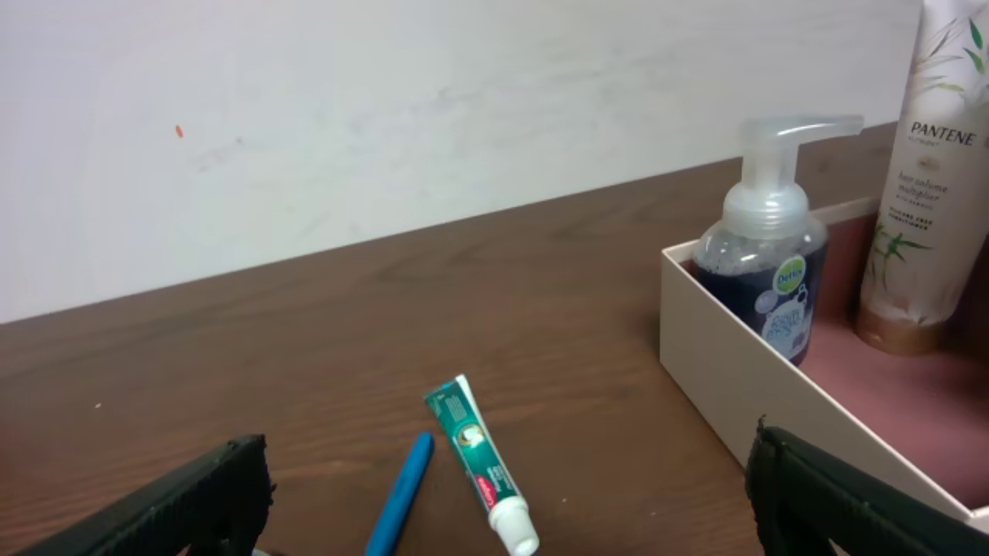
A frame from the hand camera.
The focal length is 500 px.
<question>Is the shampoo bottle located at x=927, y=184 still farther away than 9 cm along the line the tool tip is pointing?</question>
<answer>Yep.</answer>
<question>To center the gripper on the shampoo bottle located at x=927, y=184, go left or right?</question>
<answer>That's right.</answer>
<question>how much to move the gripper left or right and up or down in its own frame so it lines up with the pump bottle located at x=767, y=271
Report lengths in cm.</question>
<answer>The gripper should go 14.4 cm right and 4.2 cm down.</answer>
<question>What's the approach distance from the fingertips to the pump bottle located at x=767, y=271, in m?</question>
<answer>0.172 m more.</answer>
